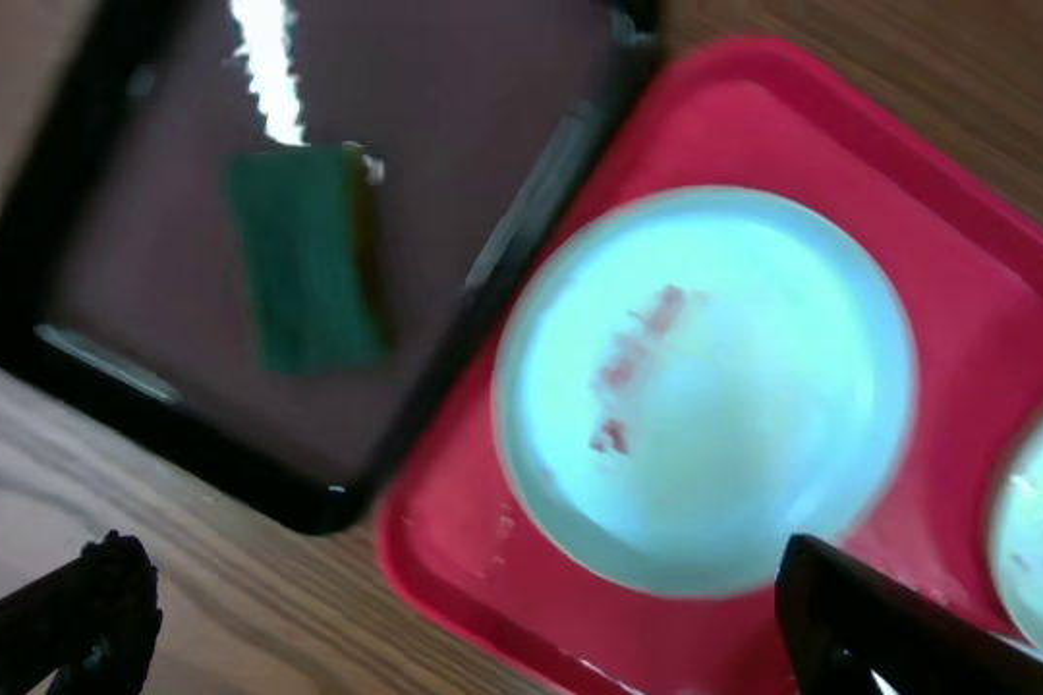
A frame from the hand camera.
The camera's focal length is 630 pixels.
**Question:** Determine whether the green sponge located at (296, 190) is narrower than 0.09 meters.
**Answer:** Yes.

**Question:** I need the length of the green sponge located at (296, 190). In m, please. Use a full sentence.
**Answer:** In the real world, the longest dimension of the green sponge located at (296, 190) is about 0.091 meters.

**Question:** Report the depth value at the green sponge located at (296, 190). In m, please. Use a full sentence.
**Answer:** The range from the camera to the green sponge located at (296, 190) is 0.254 meters.

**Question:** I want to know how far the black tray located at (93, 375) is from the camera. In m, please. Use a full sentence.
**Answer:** From the lens, the black tray located at (93, 375) is about 0.288 meters away.

